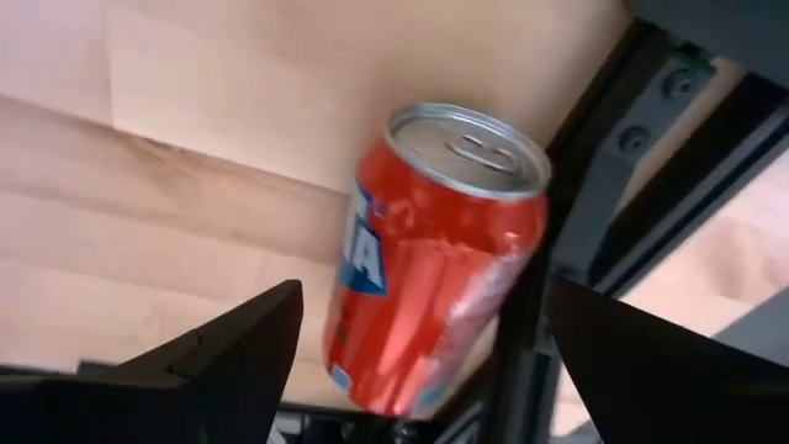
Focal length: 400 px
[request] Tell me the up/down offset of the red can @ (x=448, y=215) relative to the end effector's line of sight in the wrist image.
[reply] Go 1.8 centimeters up.
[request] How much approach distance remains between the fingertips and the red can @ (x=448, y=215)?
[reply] Roughly 1.3 centimeters.
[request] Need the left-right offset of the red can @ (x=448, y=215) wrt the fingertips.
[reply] My estimate is 0.5 centimeters to the right.
